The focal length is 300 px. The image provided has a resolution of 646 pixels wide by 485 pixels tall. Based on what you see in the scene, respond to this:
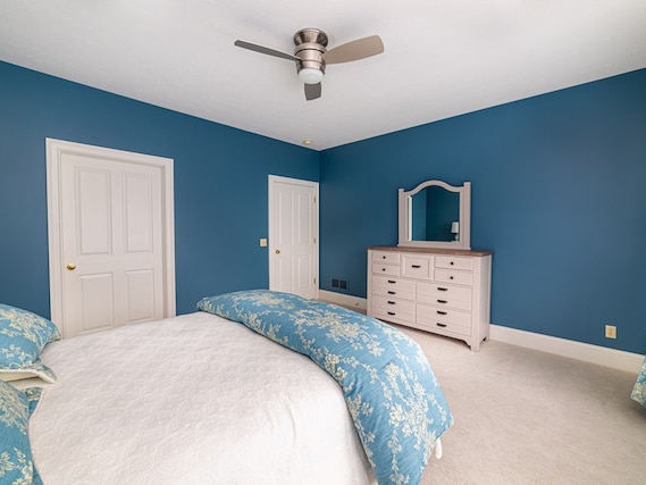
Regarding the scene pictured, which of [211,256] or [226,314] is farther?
[211,256]

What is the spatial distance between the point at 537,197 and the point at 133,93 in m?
4.10

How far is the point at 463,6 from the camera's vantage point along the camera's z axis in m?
1.76

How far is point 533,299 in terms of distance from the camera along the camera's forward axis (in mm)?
3003

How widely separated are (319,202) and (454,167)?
2193 mm

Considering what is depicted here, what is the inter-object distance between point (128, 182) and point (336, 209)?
277 centimetres

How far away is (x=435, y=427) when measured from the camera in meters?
1.35

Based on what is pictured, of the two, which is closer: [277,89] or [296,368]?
[296,368]

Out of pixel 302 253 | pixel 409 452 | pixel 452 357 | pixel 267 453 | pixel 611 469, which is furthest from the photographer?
pixel 302 253

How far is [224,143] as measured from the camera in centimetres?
380

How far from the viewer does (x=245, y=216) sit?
405 centimetres

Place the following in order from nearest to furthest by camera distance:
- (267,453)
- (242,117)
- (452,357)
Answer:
(267,453), (452,357), (242,117)

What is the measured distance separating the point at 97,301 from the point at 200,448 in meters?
2.87

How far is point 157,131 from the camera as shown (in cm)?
326

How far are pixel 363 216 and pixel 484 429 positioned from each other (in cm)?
306

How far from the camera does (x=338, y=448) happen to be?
3.64 feet

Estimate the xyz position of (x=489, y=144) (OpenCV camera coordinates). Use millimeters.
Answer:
(1804, -1054, 3233)

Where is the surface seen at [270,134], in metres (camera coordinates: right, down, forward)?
(-0.72, -1.48, 4.15)

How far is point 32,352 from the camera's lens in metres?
1.21

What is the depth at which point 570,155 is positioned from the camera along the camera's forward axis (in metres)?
2.76

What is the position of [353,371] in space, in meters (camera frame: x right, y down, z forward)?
(0.12, 0.51, 1.19)

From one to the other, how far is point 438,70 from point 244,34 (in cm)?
154

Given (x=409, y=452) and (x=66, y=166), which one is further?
(x=66, y=166)
